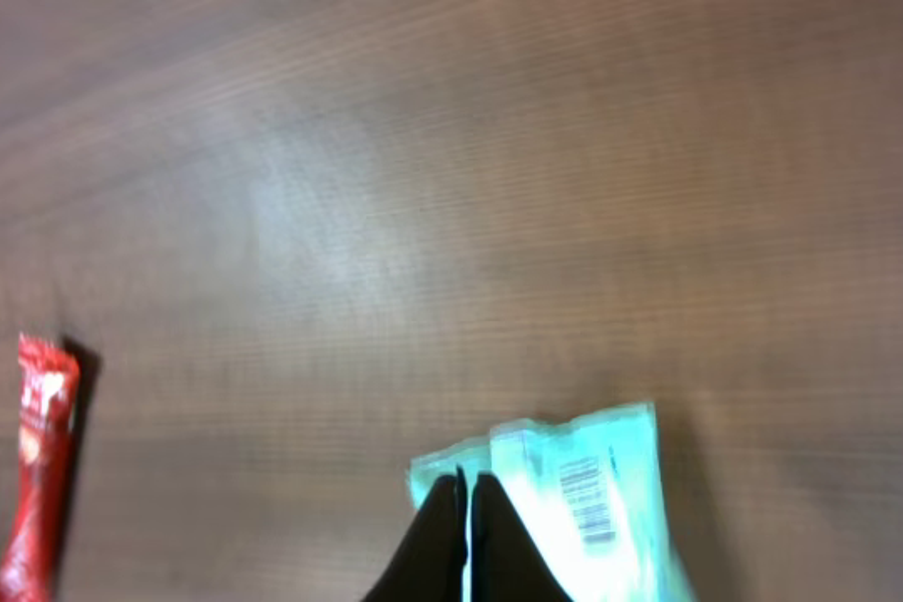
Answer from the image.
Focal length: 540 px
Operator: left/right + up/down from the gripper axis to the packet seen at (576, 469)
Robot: The alignment correction needed for the packet seen at (576, 469) in gripper coordinates is 3.1 cm to the right and 3.8 cm down.
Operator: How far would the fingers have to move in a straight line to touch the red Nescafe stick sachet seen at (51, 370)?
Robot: About 24.1 cm from the red Nescafe stick sachet seen at (51, 370).
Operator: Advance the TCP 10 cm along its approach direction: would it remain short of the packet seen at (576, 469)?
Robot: Nope
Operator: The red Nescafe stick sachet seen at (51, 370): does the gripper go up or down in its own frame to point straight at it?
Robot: In gripper coordinates, the vertical direction toward the red Nescafe stick sachet seen at (51, 370) is down.
